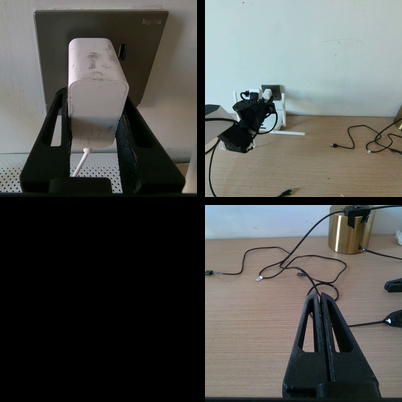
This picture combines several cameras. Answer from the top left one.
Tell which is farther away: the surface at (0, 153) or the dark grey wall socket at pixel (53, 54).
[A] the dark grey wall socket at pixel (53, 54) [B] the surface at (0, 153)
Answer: [B] the surface at (0, 153)
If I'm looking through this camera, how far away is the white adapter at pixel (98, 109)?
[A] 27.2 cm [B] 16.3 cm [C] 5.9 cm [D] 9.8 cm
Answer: [D] 9.8 cm
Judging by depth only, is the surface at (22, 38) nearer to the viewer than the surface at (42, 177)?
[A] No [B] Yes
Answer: [A] No
